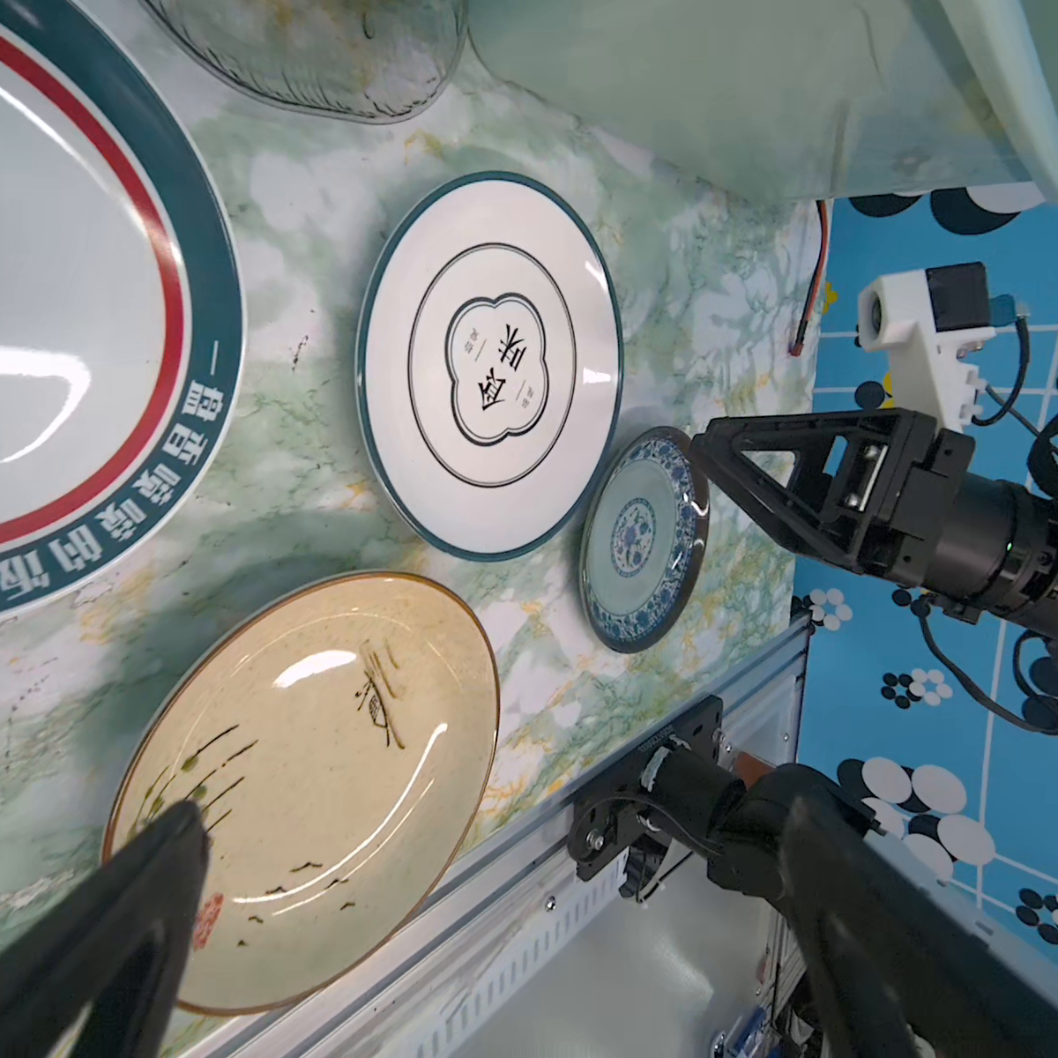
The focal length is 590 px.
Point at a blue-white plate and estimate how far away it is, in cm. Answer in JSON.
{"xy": [645, 526], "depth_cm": 44.4}
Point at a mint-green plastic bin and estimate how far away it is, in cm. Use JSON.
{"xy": [793, 97], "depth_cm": 27.0}
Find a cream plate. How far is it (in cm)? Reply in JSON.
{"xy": [323, 733], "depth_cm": 27.8}
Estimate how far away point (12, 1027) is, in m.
0.059
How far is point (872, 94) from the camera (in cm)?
25.2
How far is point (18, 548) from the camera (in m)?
0.192
